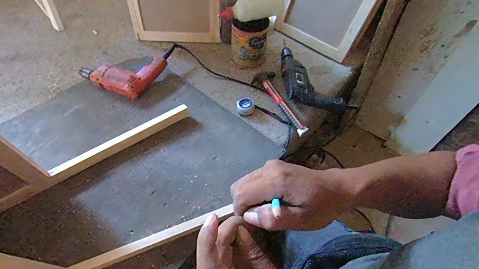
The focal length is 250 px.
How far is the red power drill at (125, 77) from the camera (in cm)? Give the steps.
Edge pixels: (78, 72), (175, 46)
Physical size across the view ≈ 33.2 cm
Size in pixels = √((175 - 78)² + (72 - 46)²) = 100 px
Depth = focal length · physical size / size in pixels = 250 · 33.2 / 100 = 83.0 cm
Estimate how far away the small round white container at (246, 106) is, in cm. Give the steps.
Edge pixels: (236, 105), (255, 105)
Physical size across the view ≈ 5.7 cm
Size in pixels = 255 - 236 = 19 px
Depth = focal length · physical size / size in pixels = 250 · 5.7 / 19 = 75.0 cm
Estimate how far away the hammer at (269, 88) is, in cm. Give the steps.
Edge pixels: (258, 73), (308, 130)
Physical size across the view ≈ 24.0 cm
Size in pixels = √((308 - 258)² + (130 - 73)²) = 76 px
Depth = focal length · physical size / size in pixels = 250 · 24.0 / 76 = 78.9 cm
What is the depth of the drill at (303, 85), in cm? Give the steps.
Edge pixels: (284, 46), (358, 109)
Physical size across the view ≈ 31.2 cm
Size in pixels = √((358 - 284)² + (109 - 46)²) = 97 px
Depth = focal length · physical size / size in pixels = 250 · 31.2 / 97 = 80.4 cm
